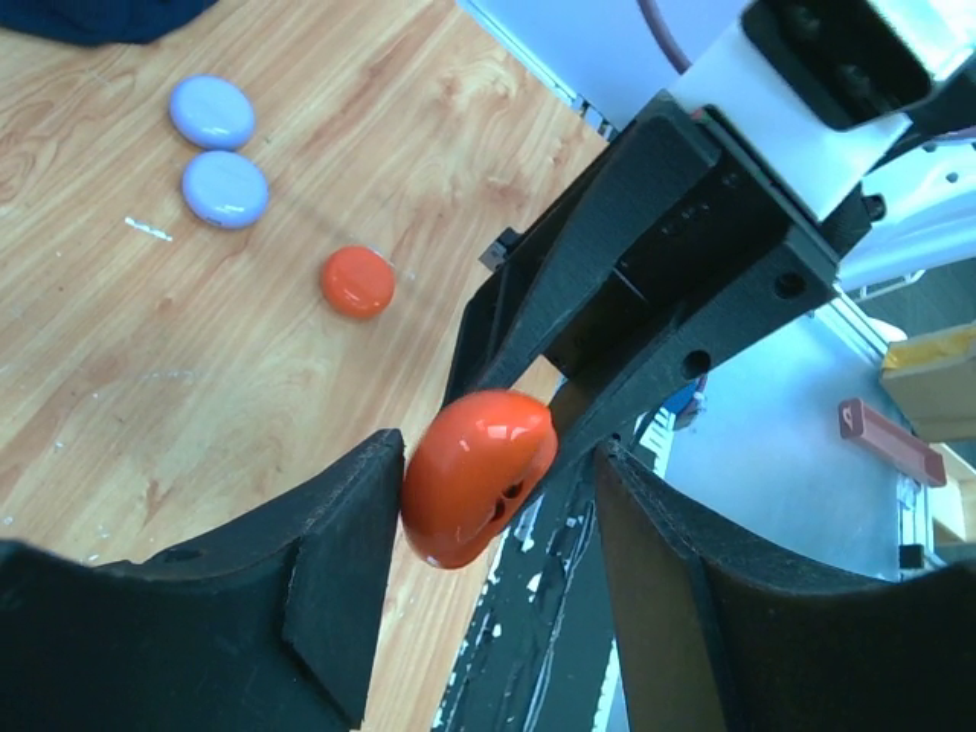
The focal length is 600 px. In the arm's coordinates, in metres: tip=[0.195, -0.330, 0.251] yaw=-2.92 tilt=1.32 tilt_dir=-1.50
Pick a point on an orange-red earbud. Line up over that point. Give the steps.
Orange-red earbud: at (485, 450)
Where the gripper would land: (283, 541)
Gap right in the picture ≈ -0.010 m (as if seen from straight overhead; perspective puts the point's pixel right of the landing spot)
Gap up in the picture ≈ -0.006 m (as if seen from straight overhead; perspective puts the point's pixel above the landing spot)
Picture right, in the arm's axes = (cos(yaw), sin(yaw)) = (cos(-2.92), sin(-2.92)) = (-0.976, -0.220)
Picture up, in the arm's axes = (-sin(yaw), cos(yaw)) = (0.220, -0.976)
Move = gap right × picture right + gap up × picture up = -0.010 × (-0.976, -0.220) + (-0.006) × (0.220, -0.976) = (0.008, 0.008) m
New position = tip + move = (0.195, -0.330) + (0.008, 0.008) = (0.203, -0.322) m
Length of the move = √(0.008² + 0.008²) = 0.011 m
Lined up before the move (within 0.02 m)? 0.011 < 0.02, so yes
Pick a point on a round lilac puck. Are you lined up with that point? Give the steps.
Round lilac puck: at (224, 189)
Where the gripper would land: (283, 541)
Gap right in the picture ≈ -0.073 m
Gap up in the picture ≈ 0.199 m
Picture right, in the arm's axes = (cos(yaw), sin(yaw)) = (cos(-2.92), sin(-2.92)) = (-0.976, -0.220)
Picture up, in the arm's axes = (-sin(yaw), cos(yaw)) = (0.220, -0.976)
Move = gap right × picture right + gap up × picture up = -0.073 × (-0.976, -0.220) + 0.199 × (0.220, -0.976) = (0.115, -0.178) m
New position = tip + move = (0.195, -0.330) + (0.115, -0.178) = (0.310, -0.508) m
Length of the move = √(0.115² + (-0.178)²) = 0.212 m
Lined up (within 0.02 m)? 0.212 ≥ 0.02, so no
